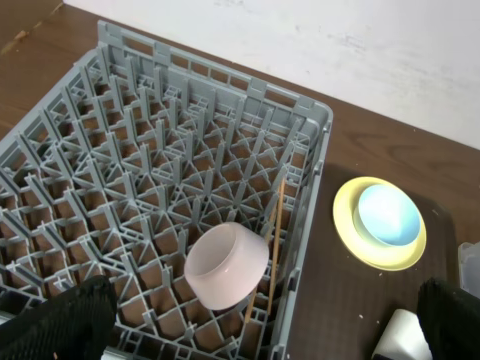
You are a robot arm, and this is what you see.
Measure how far the white bowl near column 226, row 261 and the blue bowl near column 386, row 211 are from each other. Answer in inches. Number only. -> 14.0
The white bowl near column 226, row 261: how wide, in inches? Number only. -> 4.2
I'm about to grab the blue bowl near column 386, row 211. How wide is it, in inches? Number only. -> 4.6
For this image, determine the depth of the blue bowl near column 386, row 211. Answer in inches. Number only. -> 24.1
